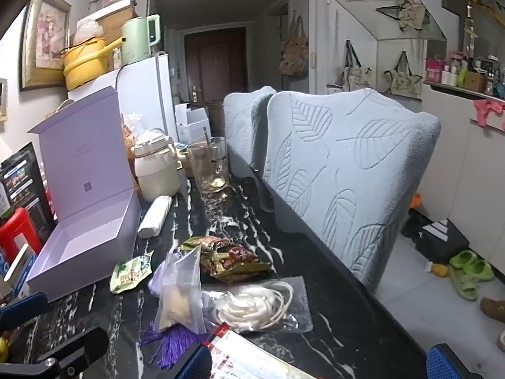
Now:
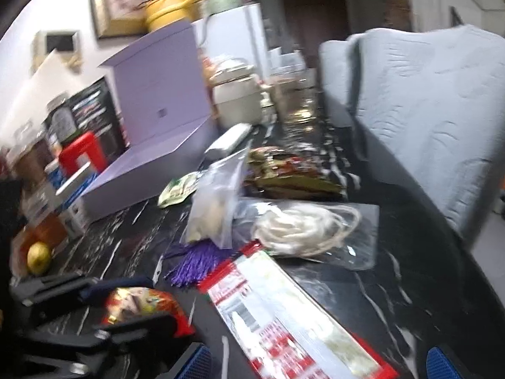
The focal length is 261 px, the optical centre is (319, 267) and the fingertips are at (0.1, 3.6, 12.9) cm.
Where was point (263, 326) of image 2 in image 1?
out of view
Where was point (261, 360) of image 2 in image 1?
out of view
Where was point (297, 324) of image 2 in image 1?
[276, 378]
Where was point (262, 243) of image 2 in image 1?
[227, 324]
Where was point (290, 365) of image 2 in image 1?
out of view
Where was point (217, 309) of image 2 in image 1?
out of view
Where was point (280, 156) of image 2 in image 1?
[223, 249]
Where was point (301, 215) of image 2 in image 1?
[251, 297]
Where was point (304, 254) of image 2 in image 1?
[261, 327]
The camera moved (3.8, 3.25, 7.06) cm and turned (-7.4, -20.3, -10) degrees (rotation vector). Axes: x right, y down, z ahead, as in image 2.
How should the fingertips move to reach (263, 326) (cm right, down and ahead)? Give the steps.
Match in image 1: out of view, so can't triangulate
Depth by eye ≈ 14.6 cm
Right of the camera = (x − centre x) × depth / focal length = (263 − 319) × 14.6 / 261 = -3.1 cm
Down from the camera = (y − centre y) × depth / focal length = (326 − 267) × 14.6 / 261 = 3.3 cm
Offset = (right, down, depth) − fingertips = (-3.1, 3.3, 14.6) − (0.1, 3.6, 12.9) = (-3.2, -0.3, 1.7) cm
If I closed now, would that point be between the fingertips? no
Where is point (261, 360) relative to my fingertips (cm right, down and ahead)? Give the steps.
Match in image 1: out of view, so can't triangulate
Depth by eye ≈ 13.3 cm
Right of the camera ≈ -3.2 cm
Down from the camera ≈ 5.1 cm
Offset = (right, down, depth) − fingertips = (-3.2, 5.1, 13.3) − (0.1, 3.6, 12.9) = (-3.3, 1.5, 0.4) cm
If I closed now, would that point be between the fingertips? maybe
